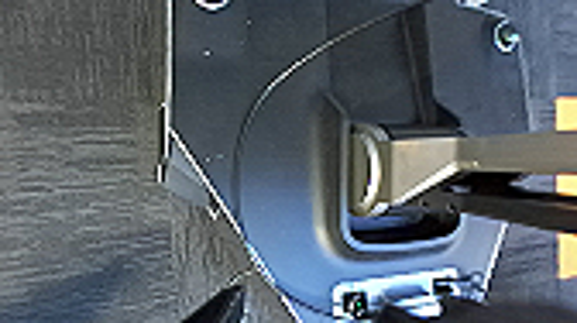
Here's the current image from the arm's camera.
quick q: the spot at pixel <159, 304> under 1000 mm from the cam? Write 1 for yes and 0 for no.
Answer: 1
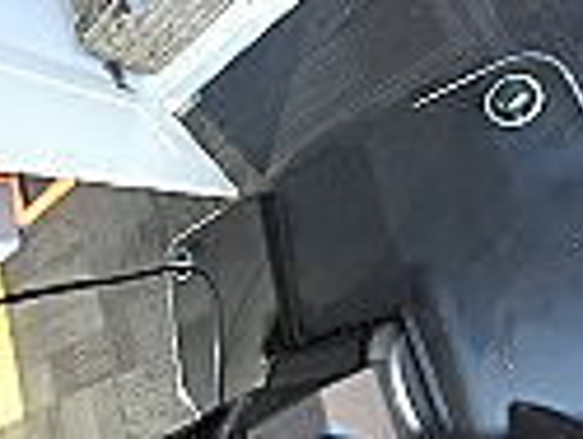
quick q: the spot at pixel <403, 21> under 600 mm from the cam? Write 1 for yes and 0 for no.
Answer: 0
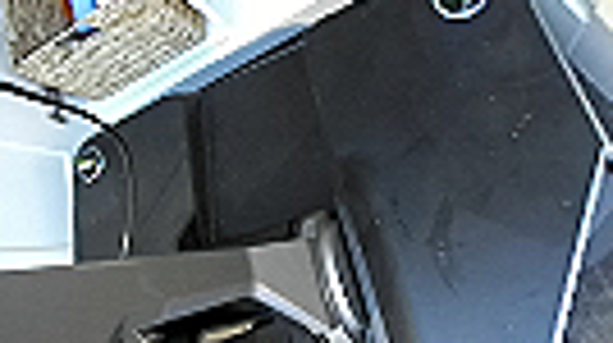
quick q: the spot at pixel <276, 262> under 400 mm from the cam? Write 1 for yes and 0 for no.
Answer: 1
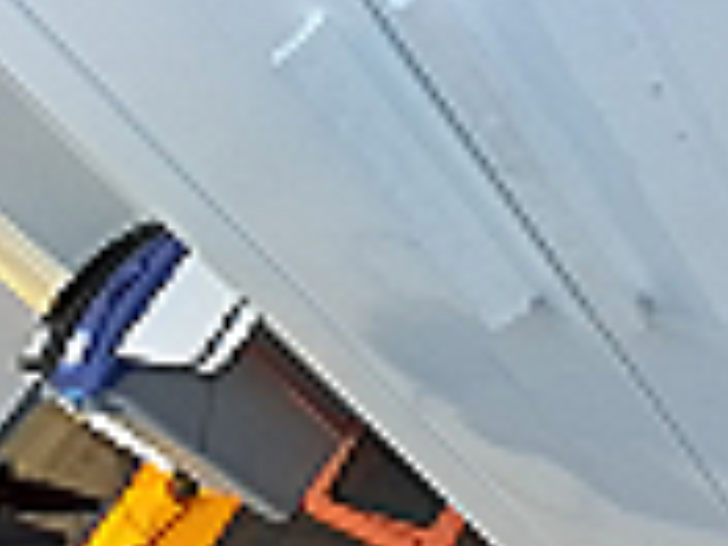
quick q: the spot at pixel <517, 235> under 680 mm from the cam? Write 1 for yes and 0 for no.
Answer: 1
